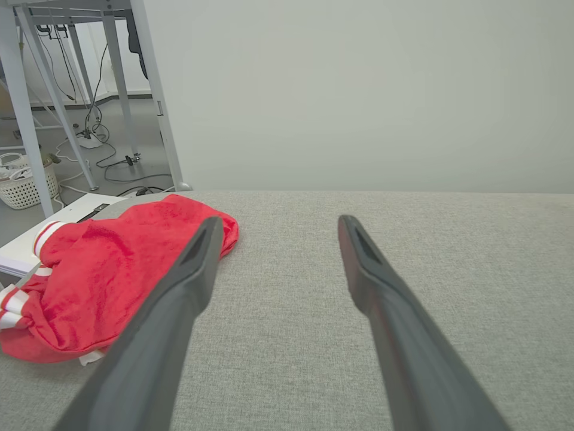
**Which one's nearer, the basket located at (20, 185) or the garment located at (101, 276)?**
garment

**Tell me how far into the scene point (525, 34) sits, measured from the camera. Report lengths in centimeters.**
50.6

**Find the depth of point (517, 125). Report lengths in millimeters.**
596

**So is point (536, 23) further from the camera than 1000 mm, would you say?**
No

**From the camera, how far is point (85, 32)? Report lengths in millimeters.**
2282

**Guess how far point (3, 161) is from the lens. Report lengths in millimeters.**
1206

